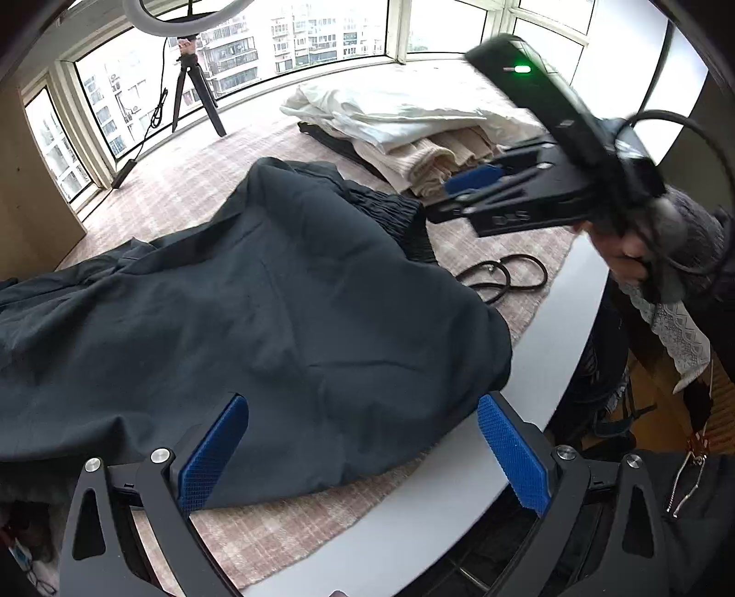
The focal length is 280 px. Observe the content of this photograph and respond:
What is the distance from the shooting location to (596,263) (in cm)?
27.1

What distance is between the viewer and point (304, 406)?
182 millimetres

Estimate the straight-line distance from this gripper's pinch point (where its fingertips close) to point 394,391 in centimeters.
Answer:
4.4

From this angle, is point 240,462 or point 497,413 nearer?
point 497,413

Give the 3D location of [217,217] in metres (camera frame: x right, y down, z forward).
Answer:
(-0.143, -0.091, 0.240)

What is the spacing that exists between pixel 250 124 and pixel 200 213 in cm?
23.4

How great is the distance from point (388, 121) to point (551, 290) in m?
0.254

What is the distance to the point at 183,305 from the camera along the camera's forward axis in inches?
8.12

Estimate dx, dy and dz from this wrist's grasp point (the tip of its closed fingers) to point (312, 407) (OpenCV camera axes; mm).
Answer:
(-34, 31, 51)

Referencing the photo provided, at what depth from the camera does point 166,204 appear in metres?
0.296

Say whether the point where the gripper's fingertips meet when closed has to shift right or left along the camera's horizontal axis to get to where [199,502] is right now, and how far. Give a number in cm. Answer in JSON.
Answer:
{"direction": "left", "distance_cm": 4.9}

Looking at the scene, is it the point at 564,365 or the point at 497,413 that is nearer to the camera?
the point at 497,413

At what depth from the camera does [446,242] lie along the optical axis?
0.270 m

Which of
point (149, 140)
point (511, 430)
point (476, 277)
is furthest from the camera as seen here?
point (149, 140)

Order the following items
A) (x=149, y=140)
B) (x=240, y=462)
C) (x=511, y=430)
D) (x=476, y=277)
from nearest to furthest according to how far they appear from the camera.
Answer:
1. (x=511, y=430)
2. (x=240, y=462)
3. (x=476, y=277)
4. (x=149, y=140)

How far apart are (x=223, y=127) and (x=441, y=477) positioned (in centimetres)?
56.5

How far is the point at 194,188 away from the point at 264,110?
243 millimetres

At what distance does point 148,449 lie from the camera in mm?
167

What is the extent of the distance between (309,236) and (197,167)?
29.0cm

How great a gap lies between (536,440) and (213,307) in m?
0.227

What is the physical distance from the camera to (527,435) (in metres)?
0.074

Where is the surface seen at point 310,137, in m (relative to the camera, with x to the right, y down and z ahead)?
(-0.077, -0.252, 0.353)

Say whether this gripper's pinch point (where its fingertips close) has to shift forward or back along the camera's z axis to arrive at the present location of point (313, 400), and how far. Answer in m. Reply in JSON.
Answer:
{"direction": "forward", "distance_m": 0.051}

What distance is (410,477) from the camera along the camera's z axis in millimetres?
174

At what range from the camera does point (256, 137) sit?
1.183ft

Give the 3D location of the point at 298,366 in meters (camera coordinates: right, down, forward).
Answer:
(-0.045, 0.039, 0.192)
